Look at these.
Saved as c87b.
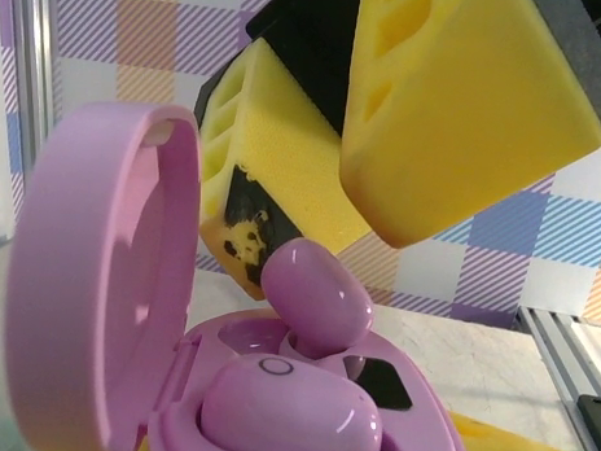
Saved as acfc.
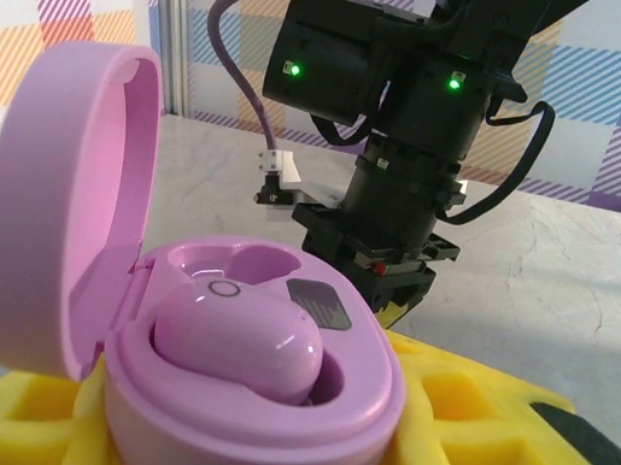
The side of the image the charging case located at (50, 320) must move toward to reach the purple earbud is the right.
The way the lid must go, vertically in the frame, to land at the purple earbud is down.
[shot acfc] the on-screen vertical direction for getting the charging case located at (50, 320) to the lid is up
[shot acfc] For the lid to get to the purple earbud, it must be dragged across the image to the right.
